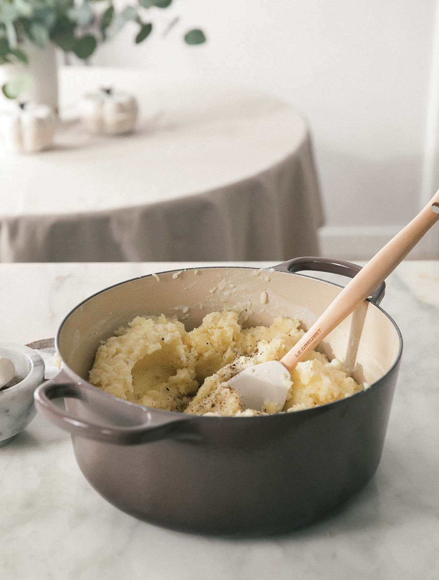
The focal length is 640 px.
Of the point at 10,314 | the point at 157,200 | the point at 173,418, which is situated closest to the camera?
the point at 173,418

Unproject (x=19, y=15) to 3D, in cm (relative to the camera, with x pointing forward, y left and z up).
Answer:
(162, 50, 69)

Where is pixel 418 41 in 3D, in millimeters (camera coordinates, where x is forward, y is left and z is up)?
(2951, -910, 1136)

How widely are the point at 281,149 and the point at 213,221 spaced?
0.38 metres

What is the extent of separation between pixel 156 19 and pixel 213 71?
1.16 ft

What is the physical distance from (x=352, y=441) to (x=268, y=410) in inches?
4.3

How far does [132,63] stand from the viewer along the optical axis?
3.12 m

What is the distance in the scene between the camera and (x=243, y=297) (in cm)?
71

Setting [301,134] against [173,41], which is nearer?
[301,134]

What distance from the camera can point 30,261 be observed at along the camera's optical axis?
131 centimetres

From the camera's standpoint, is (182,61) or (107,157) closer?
(107,157)

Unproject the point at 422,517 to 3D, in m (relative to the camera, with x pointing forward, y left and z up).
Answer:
(0.53, -0.17, -0.19)

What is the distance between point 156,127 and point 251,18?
4.46ft

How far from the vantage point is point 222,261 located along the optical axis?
1.40 m

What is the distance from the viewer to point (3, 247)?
4.28ft

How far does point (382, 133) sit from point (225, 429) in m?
2.93

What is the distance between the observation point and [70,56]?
3133 mm

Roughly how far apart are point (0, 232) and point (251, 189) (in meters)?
0.55

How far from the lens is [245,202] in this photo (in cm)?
146

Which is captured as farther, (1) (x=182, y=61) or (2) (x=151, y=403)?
(1) (x=182, y=61)

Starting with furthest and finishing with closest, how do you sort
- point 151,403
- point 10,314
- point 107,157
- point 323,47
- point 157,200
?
point 323,47
point 107,157
point 157,200
point 10,314
point 151,403

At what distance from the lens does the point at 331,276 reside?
1.03 metres

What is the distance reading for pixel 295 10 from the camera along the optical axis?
2.91 metres
